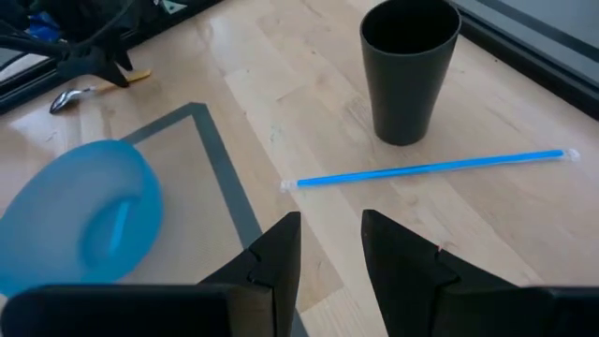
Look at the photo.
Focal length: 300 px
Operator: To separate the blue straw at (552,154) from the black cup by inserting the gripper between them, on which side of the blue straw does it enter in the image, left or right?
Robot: left
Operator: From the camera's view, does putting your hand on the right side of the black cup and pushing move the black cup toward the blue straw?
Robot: no
